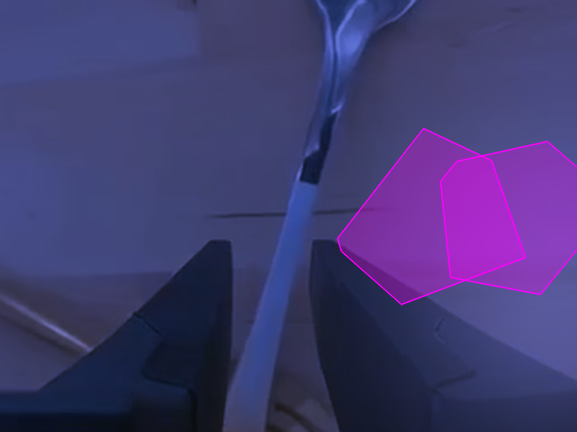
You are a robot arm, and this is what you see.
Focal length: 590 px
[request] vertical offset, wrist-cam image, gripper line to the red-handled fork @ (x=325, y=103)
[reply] up 2.7 cm
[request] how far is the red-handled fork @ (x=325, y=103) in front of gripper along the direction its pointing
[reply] about 2.2 cm
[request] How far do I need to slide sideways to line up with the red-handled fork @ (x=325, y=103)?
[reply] right 0.9 cm
